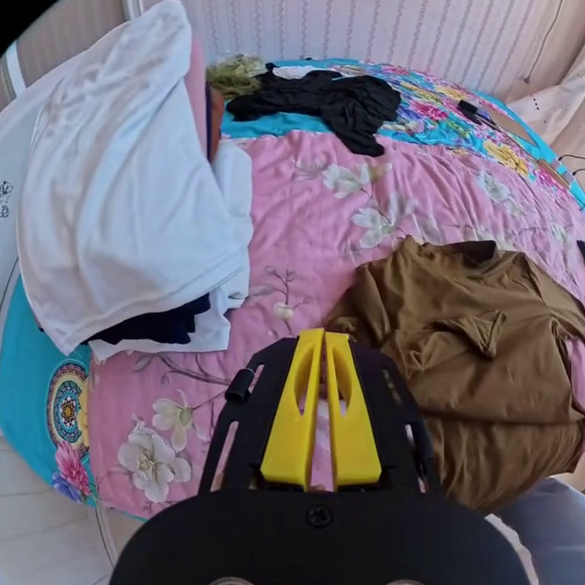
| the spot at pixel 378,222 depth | 0.429 metres |
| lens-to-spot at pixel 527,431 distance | 0.220 metres |
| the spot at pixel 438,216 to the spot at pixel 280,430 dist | 0.521 metres |
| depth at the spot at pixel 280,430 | 0.067 metres |
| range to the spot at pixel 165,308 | 0.184 metres |
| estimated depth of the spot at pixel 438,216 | 0.432 metres |
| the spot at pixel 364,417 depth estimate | 0.068 metres |
